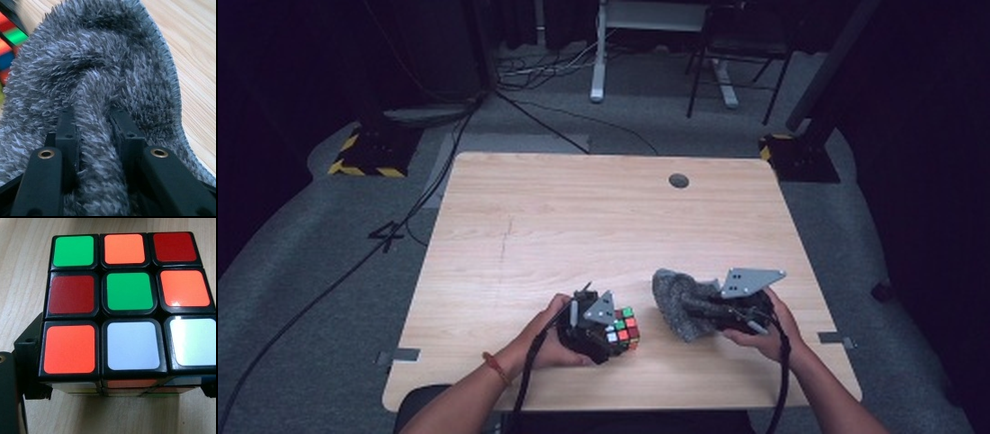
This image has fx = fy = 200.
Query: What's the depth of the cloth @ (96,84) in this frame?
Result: 3.7 inches.
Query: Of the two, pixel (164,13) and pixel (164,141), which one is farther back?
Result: Pixel (164,13).
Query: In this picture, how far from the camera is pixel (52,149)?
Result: 2.7 inches.
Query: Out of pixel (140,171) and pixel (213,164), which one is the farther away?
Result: Pixel (213,164).
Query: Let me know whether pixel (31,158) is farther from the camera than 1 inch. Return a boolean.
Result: True
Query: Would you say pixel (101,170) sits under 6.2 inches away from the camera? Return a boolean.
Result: True
